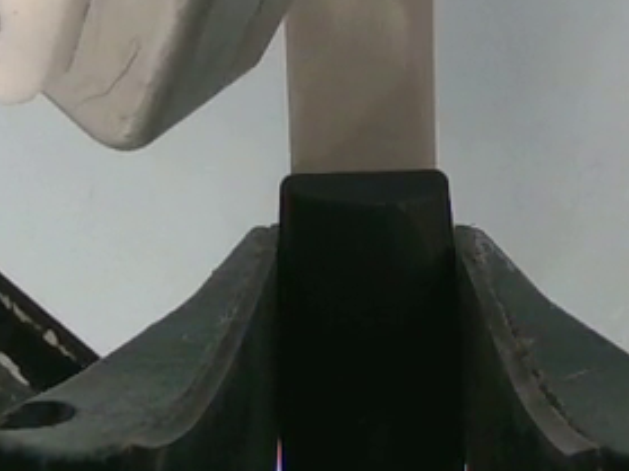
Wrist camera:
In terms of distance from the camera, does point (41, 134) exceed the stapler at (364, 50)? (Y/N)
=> Y.
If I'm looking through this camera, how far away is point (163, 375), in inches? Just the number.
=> 3.5
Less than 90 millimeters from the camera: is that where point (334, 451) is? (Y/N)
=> N.
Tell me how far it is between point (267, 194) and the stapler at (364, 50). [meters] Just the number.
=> 0.134
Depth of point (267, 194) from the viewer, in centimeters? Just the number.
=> 27.4
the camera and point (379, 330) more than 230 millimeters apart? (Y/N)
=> N.
